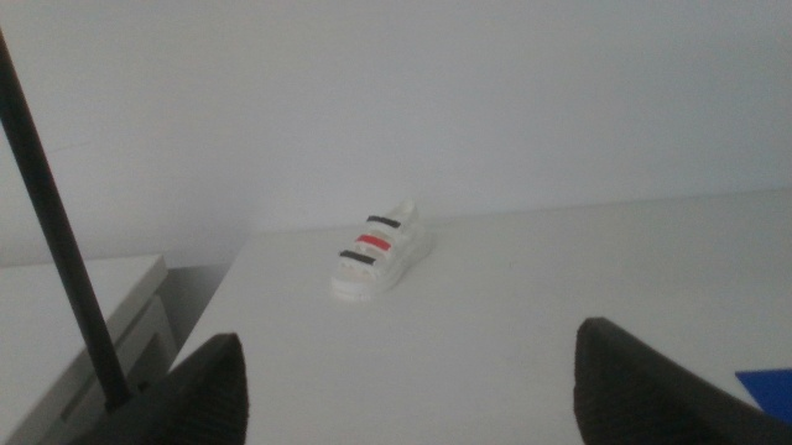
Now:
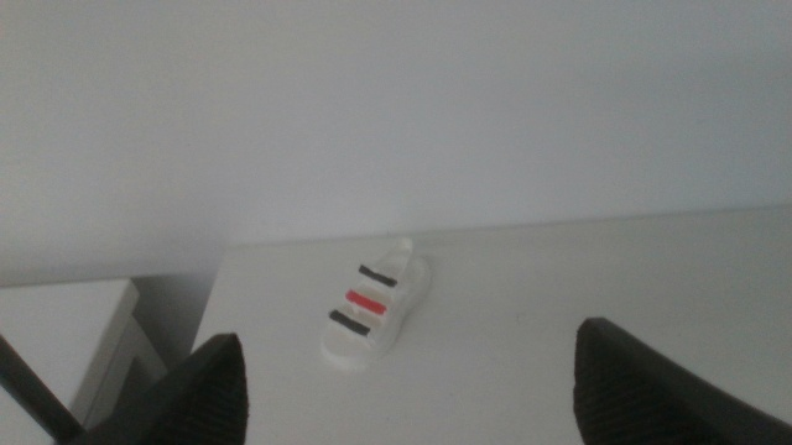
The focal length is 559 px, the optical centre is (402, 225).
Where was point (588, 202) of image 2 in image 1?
[575, 187]
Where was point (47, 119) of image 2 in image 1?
[109, 107]
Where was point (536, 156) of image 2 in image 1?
[524, 139]
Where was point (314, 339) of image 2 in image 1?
[324, 285]
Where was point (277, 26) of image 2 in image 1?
[305, 22]
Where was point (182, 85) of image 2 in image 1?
[225, 75]
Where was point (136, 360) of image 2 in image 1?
[155, 337]
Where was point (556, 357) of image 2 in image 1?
[547, 282]
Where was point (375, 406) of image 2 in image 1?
[378, 319]
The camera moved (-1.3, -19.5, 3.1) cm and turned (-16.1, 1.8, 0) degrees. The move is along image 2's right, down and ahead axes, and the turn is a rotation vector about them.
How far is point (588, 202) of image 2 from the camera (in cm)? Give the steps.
Match in image 1: (575, 187)
Lens distortion: small
With the camera's turn undone = (575, 187) rotated by (16.1, -1.8, 0) degrees = (566, 23)
Parallax in y = 23 − 202 = -179 px
Pixels from centre = 23 − 225 = -202 px
Depth = (focal length × move down − pixels from centre × move ahead) / parallax = (559 × (-19.5) − (-202) × 3.1) / (-179) = (-10900.5 − (-626.2)) / (-179) = -10274.3 / (-179) = 57.4 cm
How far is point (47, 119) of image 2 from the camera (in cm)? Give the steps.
Match in image 1: (109, 107)
Lens distortion: small
With the camera's turn undone = (109, 107) rotated by (16.1, -1.8, 0) degrees = (52, -77)
Parallax in y = -77 − 119 = -196 px
Pixels from centre = -77 − 225 = -302 px
Depth = (focal length × move down − pixels from centre × move ahead) / parallax = (559 × (-19.5) − (-302) × 3.1) / (-196) = (-10900.5 − (-936.2)) / (-196) = -9964.3 / (-196) = 50.8 cm
